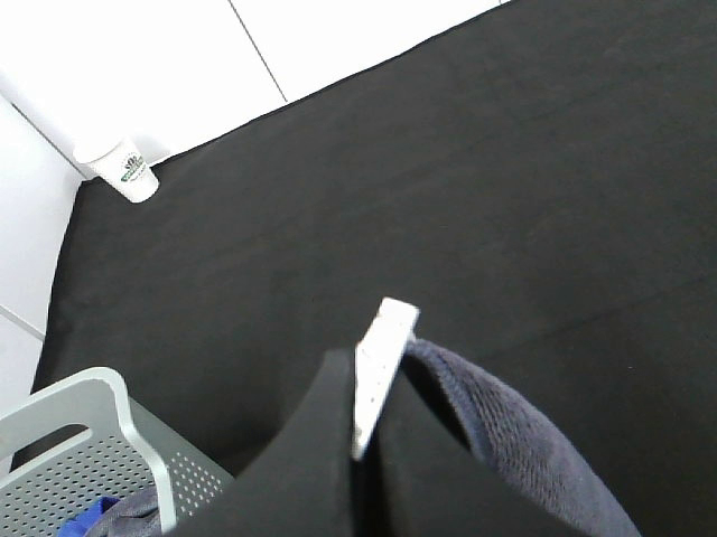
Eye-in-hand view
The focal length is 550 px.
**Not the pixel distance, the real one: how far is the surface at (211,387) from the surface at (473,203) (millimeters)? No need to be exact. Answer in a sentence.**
As the crow flies, the surface at (211,387) to the surface at (473,203) is 366 mm.

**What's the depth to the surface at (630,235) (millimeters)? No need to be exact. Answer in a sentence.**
The surface at (630,235) has a depth from the camera of 544 mm.

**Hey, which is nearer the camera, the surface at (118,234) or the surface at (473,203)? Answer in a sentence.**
From the camera's viewpoint, the closer of the surface at (118,234) and the surface at (473,203) is the surface at (473,203).

